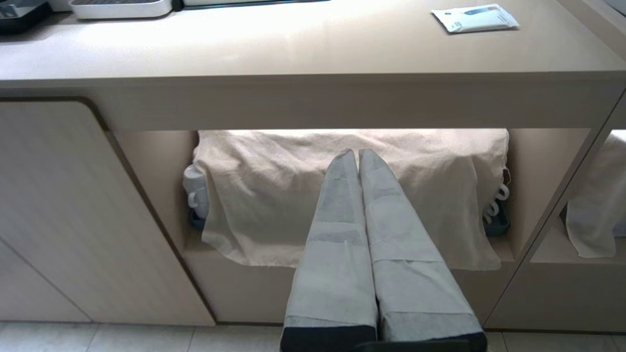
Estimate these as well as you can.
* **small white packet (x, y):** column 475, row 18
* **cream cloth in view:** Yes
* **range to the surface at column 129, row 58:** 618mm
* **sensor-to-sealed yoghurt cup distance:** Sealed yoghurt cup not visible
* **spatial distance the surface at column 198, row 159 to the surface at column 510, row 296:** 881mm
